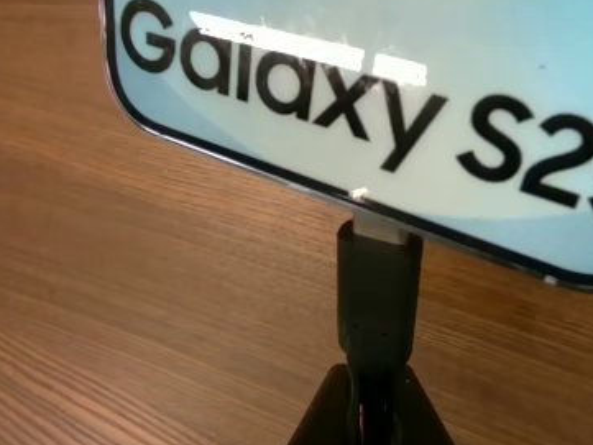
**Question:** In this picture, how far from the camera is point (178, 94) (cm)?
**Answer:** 6.9 cm from the camera.

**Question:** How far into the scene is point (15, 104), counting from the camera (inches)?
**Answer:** 16.8 in.

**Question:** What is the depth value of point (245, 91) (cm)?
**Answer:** 6.4 cm from the camera.

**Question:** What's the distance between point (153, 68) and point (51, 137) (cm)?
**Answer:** Around 37.4 cm, point to point.

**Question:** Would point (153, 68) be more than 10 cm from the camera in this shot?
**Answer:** No

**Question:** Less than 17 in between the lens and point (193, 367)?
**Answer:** Yes

